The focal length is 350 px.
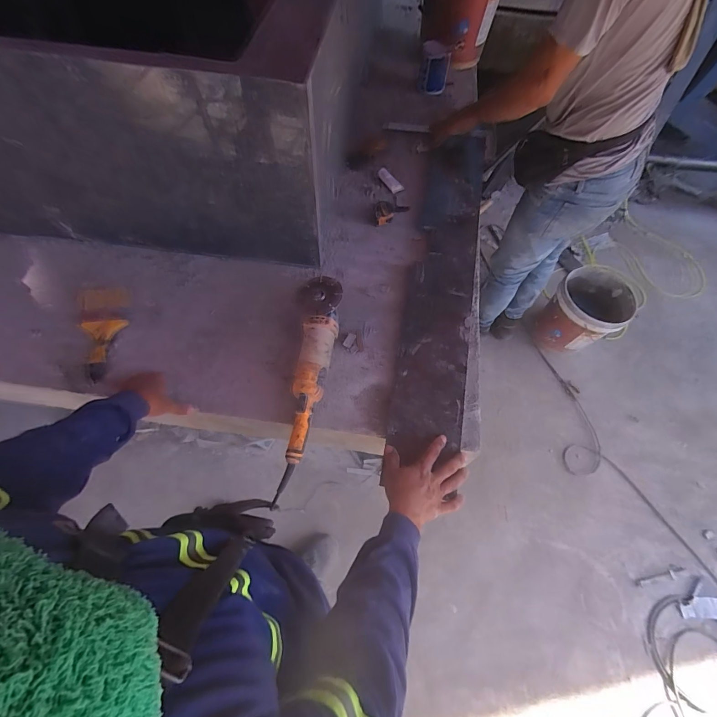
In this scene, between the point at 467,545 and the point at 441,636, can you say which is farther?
the point at 467,545

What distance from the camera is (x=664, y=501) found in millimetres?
1337

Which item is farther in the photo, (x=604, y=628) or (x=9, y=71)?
(x=604, y=628)

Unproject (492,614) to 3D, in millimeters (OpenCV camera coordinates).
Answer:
(455, 867, 1190)

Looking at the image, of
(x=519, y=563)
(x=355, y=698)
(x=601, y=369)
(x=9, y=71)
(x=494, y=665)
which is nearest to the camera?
(x=355, y=698)

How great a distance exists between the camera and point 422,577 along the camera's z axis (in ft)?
4.147

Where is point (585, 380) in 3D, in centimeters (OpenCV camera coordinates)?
(103.6, 10.1, 160.1)

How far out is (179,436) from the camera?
1443 millimetres

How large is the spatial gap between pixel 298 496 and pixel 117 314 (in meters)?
0.882

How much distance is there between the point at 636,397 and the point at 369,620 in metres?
1.736

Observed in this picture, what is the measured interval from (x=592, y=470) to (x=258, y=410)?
1.400m

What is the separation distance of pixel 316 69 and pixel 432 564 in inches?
57.69

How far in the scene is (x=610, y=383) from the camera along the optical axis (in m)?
1.615

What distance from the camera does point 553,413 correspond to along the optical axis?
1.548 metres

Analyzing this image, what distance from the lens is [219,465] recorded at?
140.3 cm

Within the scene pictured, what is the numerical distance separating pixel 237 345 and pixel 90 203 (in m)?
0.475

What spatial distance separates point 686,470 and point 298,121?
1.876 metres

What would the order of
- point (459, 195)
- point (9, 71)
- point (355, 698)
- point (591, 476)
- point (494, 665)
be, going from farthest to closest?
1. point (591, 476)
2. point (494, 665)
3. point (459, 195)
4. point (9, 71)
5. point (355, 698)

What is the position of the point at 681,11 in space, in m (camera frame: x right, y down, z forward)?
(0.598, -0.643, 0.651)

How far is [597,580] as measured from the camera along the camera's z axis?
4.168ft

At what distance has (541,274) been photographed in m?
1.353

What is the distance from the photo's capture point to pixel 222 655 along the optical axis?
0.868ft

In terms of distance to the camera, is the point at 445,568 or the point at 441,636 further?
the point at 445,568
